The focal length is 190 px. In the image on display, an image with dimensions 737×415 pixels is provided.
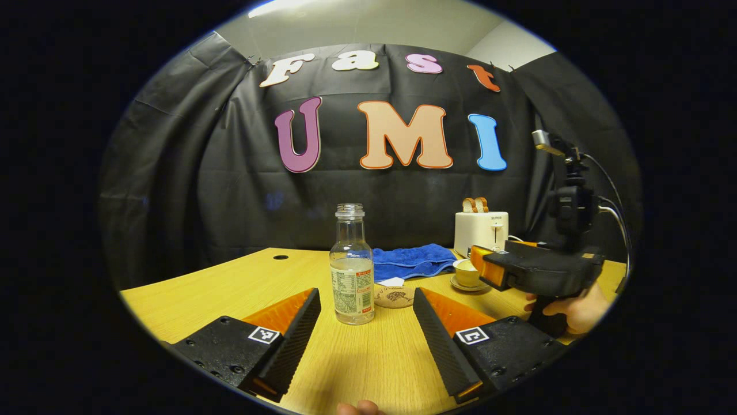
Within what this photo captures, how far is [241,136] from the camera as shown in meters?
0.643

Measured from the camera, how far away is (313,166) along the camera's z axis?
642 mm

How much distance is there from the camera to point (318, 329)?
0.222 meters

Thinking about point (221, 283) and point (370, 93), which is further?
point (370, 93)

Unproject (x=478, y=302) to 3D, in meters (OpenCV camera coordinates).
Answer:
(0.210, 0.196, 0.263)

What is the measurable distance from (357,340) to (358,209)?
8.41 inches

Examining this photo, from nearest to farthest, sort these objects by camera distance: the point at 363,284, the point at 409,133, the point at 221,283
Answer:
the point at 363,284 < the point at 221,283 < the point at 409,133

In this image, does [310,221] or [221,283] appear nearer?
[221,283]

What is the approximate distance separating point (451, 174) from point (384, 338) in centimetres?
65.0

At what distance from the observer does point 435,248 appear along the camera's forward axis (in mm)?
535

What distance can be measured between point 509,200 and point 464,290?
60.5 cm

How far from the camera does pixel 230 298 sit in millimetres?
269

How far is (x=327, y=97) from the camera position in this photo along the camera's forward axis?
0.633 meters

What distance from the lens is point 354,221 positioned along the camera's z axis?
23.8 cm

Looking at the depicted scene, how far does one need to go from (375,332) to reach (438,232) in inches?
20.89

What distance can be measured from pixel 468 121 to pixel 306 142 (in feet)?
2.294

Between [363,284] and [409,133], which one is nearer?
[363,284]

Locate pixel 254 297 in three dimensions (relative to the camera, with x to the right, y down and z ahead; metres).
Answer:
(-0.244, 0.209, 0.299)

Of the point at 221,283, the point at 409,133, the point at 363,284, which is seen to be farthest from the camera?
the point at 409,133

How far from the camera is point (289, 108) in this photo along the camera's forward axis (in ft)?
2.079

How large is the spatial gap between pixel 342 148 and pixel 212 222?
2.315 ft

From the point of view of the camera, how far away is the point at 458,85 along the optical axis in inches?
24.70

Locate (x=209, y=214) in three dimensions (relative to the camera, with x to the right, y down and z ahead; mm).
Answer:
(-745, 16, 626)
